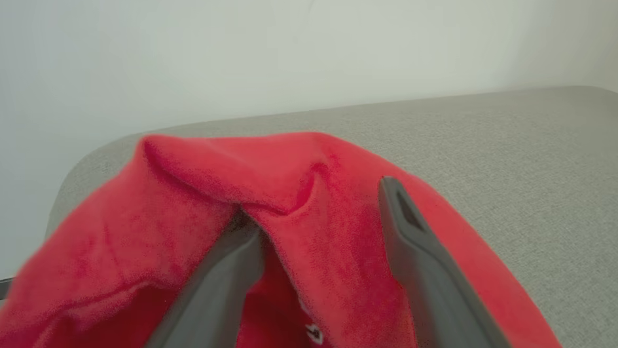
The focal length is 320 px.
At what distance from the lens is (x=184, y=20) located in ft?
1.14

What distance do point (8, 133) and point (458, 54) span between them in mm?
616

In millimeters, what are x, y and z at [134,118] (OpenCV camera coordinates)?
(-223, -72, 412)

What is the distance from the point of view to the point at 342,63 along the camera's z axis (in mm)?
447

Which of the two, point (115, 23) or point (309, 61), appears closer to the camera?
point (115, 23)

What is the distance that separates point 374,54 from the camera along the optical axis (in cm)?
45.0

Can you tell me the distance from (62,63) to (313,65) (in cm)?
29.0

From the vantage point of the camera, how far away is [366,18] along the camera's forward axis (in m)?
0.41

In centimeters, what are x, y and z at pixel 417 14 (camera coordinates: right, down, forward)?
(14.4, -21.2, 42.5)

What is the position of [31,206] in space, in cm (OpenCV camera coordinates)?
(-40.7, 4.8, 46.4)

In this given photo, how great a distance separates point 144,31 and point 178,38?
0.04m

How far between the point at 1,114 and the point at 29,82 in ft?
0.19

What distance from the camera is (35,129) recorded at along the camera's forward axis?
1.263 feet

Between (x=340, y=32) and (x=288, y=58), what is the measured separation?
74 millimetres

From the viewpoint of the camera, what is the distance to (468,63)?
50.8 cm

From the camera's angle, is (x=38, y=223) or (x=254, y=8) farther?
(x=38, y=223)

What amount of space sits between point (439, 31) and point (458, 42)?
43mm

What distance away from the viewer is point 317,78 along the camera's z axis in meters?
0.45

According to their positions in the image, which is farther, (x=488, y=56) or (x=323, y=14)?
(x=488, y=56)

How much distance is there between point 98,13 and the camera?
1.045ft

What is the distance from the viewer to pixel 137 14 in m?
0.33
